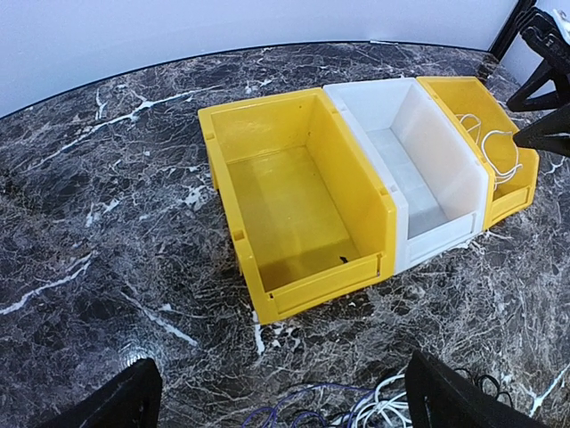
Q1. How far away from the viewer does the spot at pixel column 337, row 237 sit?
A1. 0.286 m.

Q2. The spot at pixel column 476, row 112 is further than the spot at pixel column 362, row 213 by how much?
A2. 0.085 m.

Q3. In terms of distance to the camera, which is greater: the spot at pixel column 28, row 152 or the spot at pixel column 365, row 208?
A3. The spot at pixel column 28, row 152.

